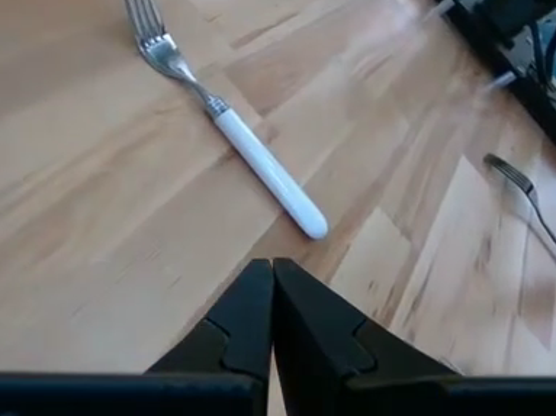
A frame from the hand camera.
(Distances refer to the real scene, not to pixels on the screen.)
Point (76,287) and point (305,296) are one hundred eighteen millimetres apart.
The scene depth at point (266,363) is sixty-two millimetres.
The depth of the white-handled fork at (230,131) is two hundred forty-eight millimetres.
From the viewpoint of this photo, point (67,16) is two hundred nineteen millimetres away.
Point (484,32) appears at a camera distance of five hundred forty-four millimetres.
